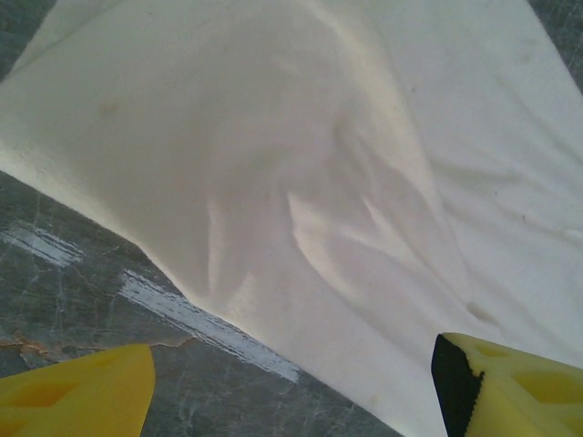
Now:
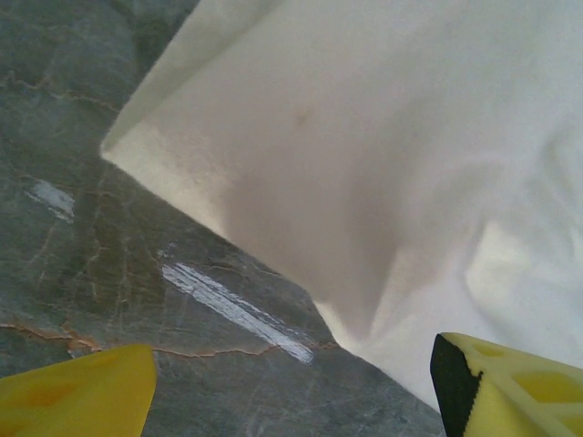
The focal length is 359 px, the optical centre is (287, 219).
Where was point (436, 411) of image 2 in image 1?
[343, 386]
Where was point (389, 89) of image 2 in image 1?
[244, 137]
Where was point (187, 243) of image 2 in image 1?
[107, 262]
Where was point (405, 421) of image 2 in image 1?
[318, 397]
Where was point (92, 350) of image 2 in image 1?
[40, 353]
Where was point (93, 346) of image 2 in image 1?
[40, 349]
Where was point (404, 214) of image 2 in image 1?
[277, 226]
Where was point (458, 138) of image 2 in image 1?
[307, 167]
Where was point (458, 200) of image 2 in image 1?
[319, 212]
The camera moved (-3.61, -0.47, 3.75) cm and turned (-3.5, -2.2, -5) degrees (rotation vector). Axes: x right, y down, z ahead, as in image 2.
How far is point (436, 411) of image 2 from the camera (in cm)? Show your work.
Match in image 1: (343, 386)
Lens distortion: small
Corrected for the turn = (343, 386) rotated by (3.5, 2.2, 5) degrees = (342, 366)
Disparity in x = 342 - 436 = -94 px
Pixels from centre = 342 - 287 = 55 px
Depth = (focal length · move right - pixels from centre · move ahead) / disparity = (359 · (-3.61) - 55 · 3.75) / (-94) = (-1295.99 - 206.25) / (-94) = -1502.24 / (-94) = 16.0 cm
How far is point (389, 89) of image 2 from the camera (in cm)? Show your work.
Match in image 1: (244, 137)
Lens distortion: small
Corrected for the turn = (244, 137) rotated by (3.5, 2.2, 5) degrees = (266, 111)
Disparity in x = 266 - 389 = -123 px
Pixels from centre = 266 - 287 = -21 px
Depth = (focal length · move right - pixels from centre · move ahead) / disparity = (359 · (-3.61) - (-21) · 3.75) / (-123) = (-1295.99 - (-78.75)) / (-123) = -1217.24 / (-123) = 9.9 cm
